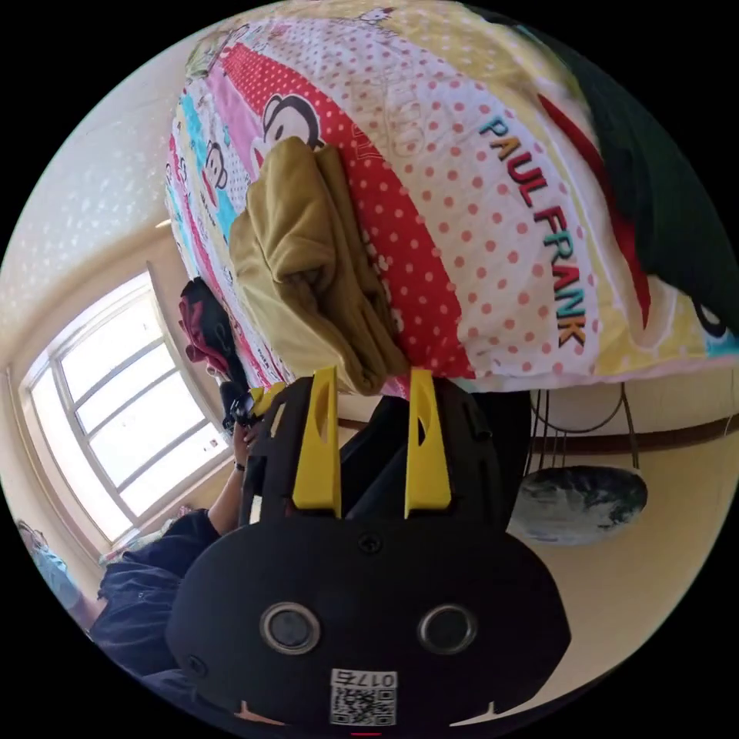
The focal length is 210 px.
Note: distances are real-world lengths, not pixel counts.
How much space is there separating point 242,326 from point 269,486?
0.62 m

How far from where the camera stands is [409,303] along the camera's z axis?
0.545ft

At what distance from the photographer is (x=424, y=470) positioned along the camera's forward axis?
0.07 meters

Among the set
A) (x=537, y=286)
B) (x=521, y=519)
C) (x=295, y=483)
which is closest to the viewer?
(x=295, y=483)

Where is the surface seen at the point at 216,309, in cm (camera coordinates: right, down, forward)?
(-55.9, -24.6, 64.9)

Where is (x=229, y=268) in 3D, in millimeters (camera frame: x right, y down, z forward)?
(-341, -264, 418)

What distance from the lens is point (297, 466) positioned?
7.0cm

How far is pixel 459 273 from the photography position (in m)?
0.13

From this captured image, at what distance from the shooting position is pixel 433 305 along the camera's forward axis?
155 mm

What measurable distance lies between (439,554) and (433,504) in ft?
0.06

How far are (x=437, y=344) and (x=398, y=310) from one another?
0.04 m

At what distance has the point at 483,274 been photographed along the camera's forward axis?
121 millimetres

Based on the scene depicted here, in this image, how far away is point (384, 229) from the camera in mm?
146

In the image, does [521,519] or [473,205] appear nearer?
[473,205]

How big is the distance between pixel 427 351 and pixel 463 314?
0.146 ft

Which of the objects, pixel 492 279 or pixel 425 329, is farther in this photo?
pixel 425 329

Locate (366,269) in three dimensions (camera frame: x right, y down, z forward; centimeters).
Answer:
(-0.2, -9.0, 16.5)

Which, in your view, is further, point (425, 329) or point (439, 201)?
point (425, 329)

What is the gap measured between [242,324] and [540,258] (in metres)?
0.65

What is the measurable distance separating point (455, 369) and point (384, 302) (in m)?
0.08

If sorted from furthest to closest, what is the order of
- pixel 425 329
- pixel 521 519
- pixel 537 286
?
pixel 521 519 > pixel 425 329 > pixel 537 286

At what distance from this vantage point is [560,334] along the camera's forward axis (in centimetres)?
10.3

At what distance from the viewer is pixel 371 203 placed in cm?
14.0
